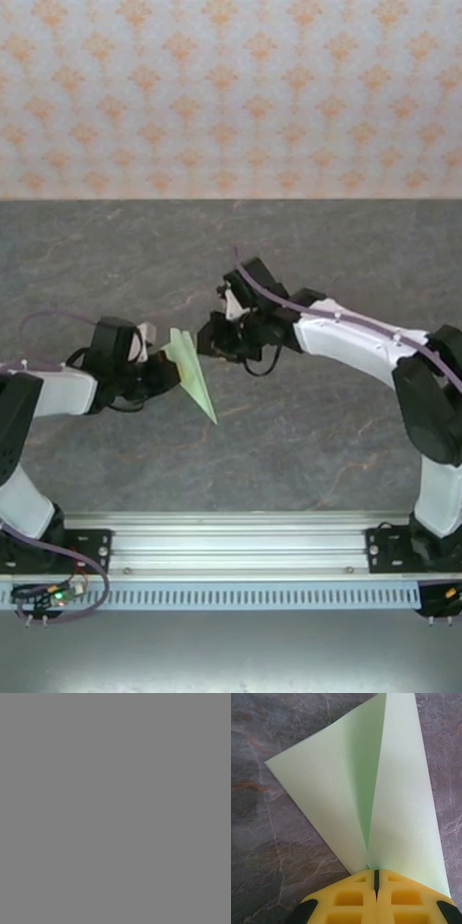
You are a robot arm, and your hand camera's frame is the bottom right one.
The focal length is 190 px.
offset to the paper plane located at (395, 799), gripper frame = Right by 0.4 inches, up by 1.3 inches and forward by 0.9 inches
